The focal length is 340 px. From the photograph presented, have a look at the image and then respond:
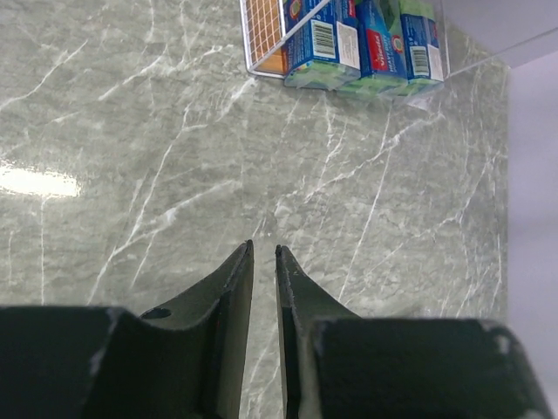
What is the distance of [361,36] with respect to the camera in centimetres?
42.1

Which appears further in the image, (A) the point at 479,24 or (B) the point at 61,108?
(A) the point at 479,24

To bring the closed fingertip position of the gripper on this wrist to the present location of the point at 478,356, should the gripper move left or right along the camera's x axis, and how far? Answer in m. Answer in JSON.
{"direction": "right", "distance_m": 0.024}

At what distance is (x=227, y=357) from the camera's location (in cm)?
8.0

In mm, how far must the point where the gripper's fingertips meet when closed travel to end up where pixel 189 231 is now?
235

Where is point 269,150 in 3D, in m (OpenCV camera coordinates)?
(-0.010, -0.076, 0.426)

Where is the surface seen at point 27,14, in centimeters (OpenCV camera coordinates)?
(-22.3, -17.6, 30.2)

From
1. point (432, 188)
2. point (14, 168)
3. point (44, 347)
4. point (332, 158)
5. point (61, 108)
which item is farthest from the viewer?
point (432, 188)

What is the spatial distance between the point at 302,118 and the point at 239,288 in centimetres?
38.6

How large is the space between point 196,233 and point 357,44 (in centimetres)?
29.2

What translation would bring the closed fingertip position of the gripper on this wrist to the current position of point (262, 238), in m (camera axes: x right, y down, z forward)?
(-0.012, 0.015, 0.264)

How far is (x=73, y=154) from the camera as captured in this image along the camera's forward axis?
12.37 inches

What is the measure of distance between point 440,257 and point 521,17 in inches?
19.00

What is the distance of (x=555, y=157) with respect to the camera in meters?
0.693

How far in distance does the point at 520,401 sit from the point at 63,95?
1.243 ft

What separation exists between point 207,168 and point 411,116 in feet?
1.240

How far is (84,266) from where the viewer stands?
314 mm

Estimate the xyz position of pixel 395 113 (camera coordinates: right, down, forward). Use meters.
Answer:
(0.192, -0.161, 0.555)

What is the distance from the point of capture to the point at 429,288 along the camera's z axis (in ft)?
1.885

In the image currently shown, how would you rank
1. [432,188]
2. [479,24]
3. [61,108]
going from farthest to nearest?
[479,24] → [432,188] → [61,108]

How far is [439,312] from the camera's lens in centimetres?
58.7

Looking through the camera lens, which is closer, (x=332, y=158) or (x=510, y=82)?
(x=332, y=158)

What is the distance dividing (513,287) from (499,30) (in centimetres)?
53.0

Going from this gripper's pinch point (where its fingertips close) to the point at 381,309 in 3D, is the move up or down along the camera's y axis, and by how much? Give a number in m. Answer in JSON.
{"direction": "down", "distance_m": 0.129}

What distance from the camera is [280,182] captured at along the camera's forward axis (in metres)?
0.431

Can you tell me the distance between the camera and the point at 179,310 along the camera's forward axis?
7.7 centimetres

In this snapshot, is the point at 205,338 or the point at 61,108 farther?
the point at 61,108
